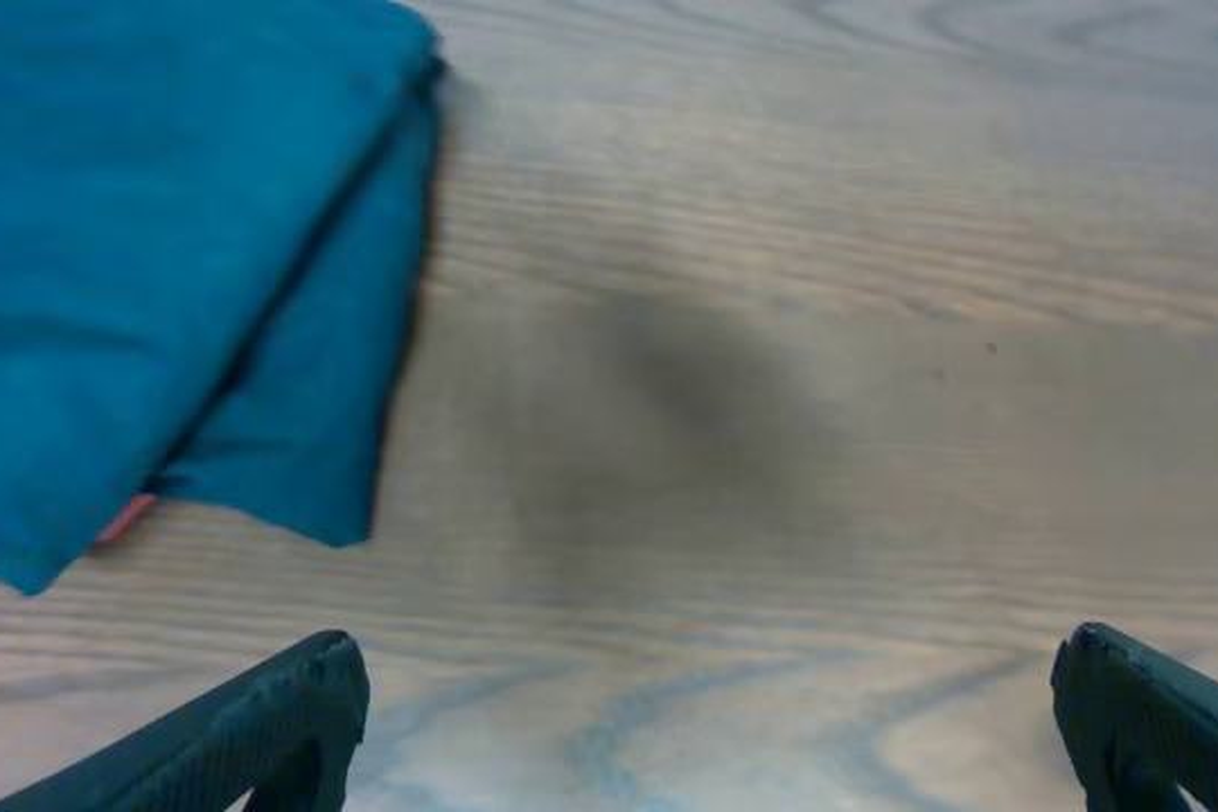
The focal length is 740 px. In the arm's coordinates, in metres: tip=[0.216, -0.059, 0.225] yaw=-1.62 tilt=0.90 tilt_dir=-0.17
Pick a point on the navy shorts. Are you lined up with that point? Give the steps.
Navy shorts: at (181, 249)
Going straight down, the gripper lands at: (624, 722)
Error right in the picture ≈ -0.176 m
Error up in the picture ≈ 0.154 m
Picture right, in the arm's axes = (cos(yaw), sin(yaw)) = (cos(-1.62), sin(-1.62)) = (-0.049, -0.999)
Picture up, in the arm's axes = (-sin(yaw), cos(yaw)) = (0.999, -0.049)
Move = error right · picture right + error up · picture up = -0.176 · (-0.049, -0.999) + 0.154 · (0.999, -0.049) = (0.162, 0.168) m
Target = tip + move = (0.216, -0.059) + (0.162, 0.168) = (0.378, 0.109) m
Distance to move = √(0.162² + 0.168²) = 0.233 m
Lined up (within 0.02 m)? 0.233 ≥ 0.02, so no
